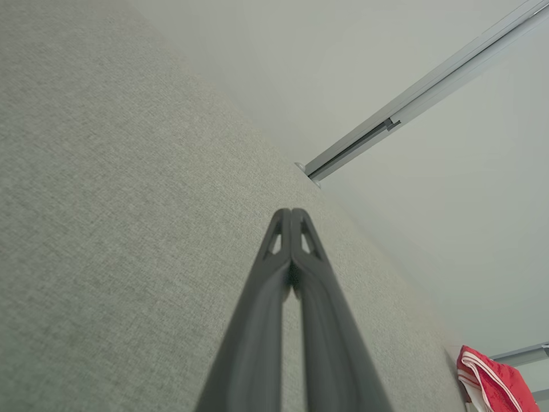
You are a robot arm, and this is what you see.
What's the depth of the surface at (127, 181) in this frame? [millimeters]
207 mm.
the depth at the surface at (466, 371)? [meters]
0.425 m.
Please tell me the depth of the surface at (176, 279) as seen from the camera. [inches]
7.6 in.
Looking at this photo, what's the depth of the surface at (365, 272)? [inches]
15.4 in.
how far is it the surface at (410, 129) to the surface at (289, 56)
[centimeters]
33.7 cm.
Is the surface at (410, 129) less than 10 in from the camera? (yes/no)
No.
